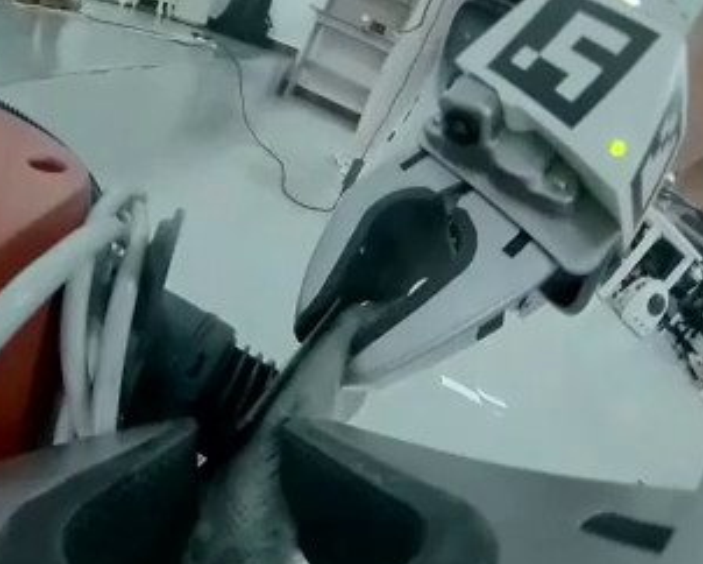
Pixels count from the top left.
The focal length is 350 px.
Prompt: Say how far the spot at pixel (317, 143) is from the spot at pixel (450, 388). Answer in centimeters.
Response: 153.4 cm

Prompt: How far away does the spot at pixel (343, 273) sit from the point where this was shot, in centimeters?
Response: 16.6 cm

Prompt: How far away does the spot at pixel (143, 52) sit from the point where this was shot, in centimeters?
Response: 81.1 cm

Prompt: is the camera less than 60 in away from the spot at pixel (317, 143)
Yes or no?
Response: No

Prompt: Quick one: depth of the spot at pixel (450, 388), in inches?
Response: 36.0 in

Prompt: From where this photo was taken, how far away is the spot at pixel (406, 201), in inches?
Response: 6.7 in

